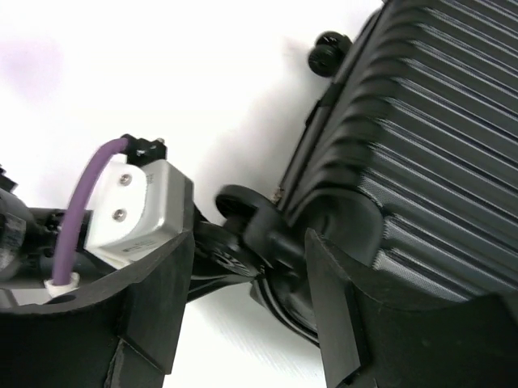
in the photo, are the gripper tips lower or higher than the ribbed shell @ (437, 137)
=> lower
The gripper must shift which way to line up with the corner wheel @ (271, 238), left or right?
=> right
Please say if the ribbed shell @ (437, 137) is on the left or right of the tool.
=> right
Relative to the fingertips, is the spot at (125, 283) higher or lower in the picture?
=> lower
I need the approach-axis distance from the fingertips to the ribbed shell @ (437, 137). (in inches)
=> 3.9 in
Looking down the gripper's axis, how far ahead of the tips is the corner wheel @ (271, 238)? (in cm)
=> 3.0 cm
